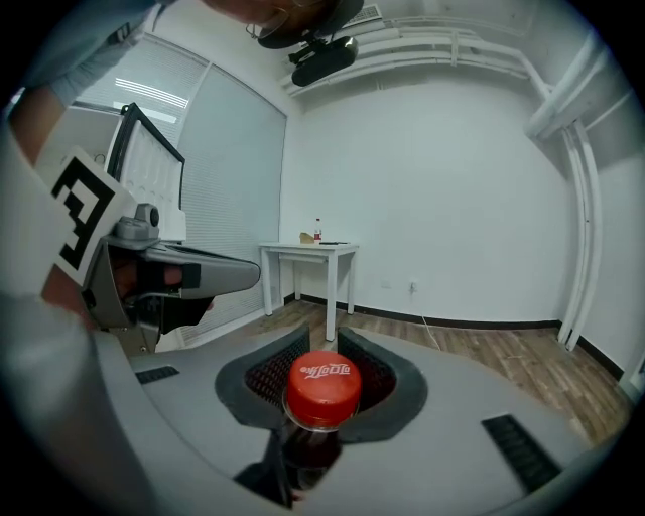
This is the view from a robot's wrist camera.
Query: camera to the spot at (314, 119) distance pls
a: 1.6 m b: 2.5 m
Result: a: 1.6 m
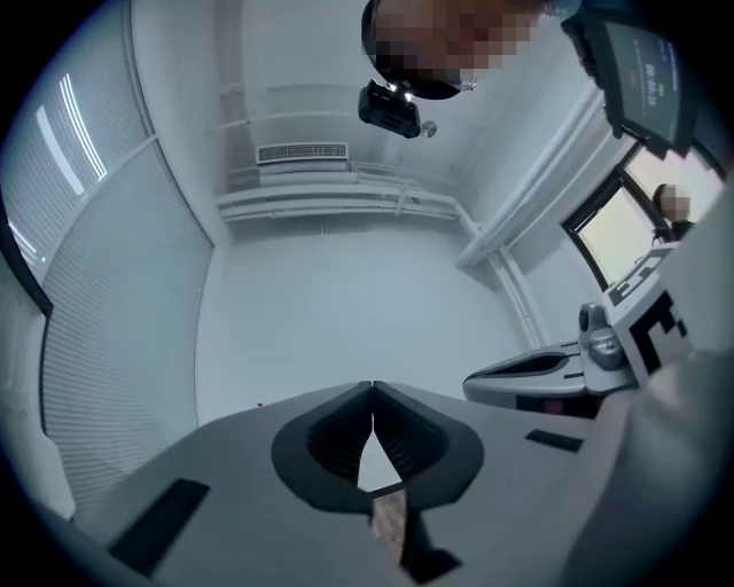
Query: camera to the spot at (510, 249) distance pls
a: 6.8 m b: 1.7 m c: 0.8 m d: 3.3 m
Result: b: 1.7 m
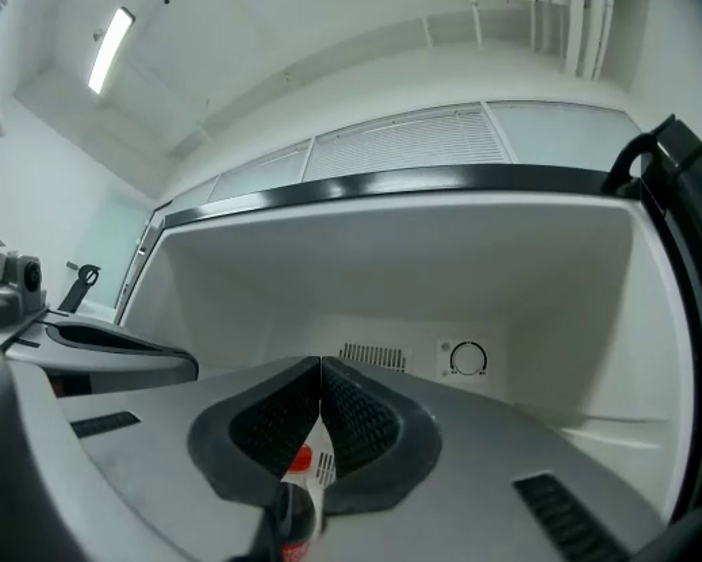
Query: camera to the spot at (273, 145) distance pls
a: 2.6 m b: 1.4 m
Result: b: 1.4 m
